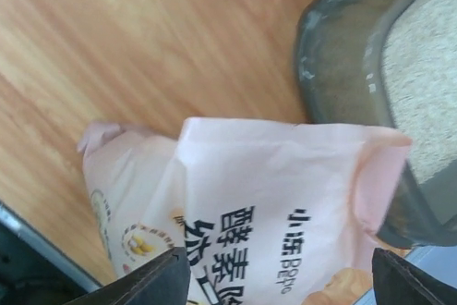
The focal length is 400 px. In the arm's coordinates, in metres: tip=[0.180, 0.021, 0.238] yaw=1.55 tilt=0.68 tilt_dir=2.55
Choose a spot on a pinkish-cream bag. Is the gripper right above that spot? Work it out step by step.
Pinkish-cream bag: at (263, 193)
Where the gripper would land: (225, 210)
Error right in the image ≈ 0.021 m
Error up in the image ≈ 0.006 m
Image right, in the arm's axes = (cos(yaw), sin(yaw)) = (cos(1.55), sin(1.55)) = (0.021, 1.000)
Image up, in the arm's axes = (-sin(yaw), cos(yaw)) = (-1.000, 0.021)
Move = error right × image right + error up × image up = 0.021 × (0.021, 1.000) + 0.006 × (-1.000, 0.021) = (-0.006, 0.021) m
New position = tip + move = (0.180, 0.021) + (-0.006, 0.021) = (0.174, 0.042) m
Length of the move = √((-0.006)² + 0.021²) = 0.022 m
Lined up (within 0.02 m)? 0.022 ≥ 0.02, so no
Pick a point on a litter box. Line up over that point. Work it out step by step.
Litter box: at (359, 11)
Where the gripper would land: (225, 210)
Error right in the image ≈ 0.119 m
Error up in the image ≈ 0.107 m
Image right, in the arm's axes = (cos(yaw), sin(yaw)) = (cos(1.55), sin(1.55)) = (0.021, 1.000)
Image up, in the arm's axes = (-sin(yaw), cos(yaw)) = (-1.000, 0.021)
Move = error right × image right + error up × image up = 0.119 × (0.021, 1.000) + 0.107 × (-1.000, 0.021) = (-0.105, 0.121) m
New position = tip + move = (0.180, 0.021) + (-0.105, 0.121) = (0.075, 0.142) m
Length of the move = √((-0.105)² + 0.121²) = 0.160 m
Lined up before moving (within 0.02 m)? 0.160 ≥ 0.02, so no
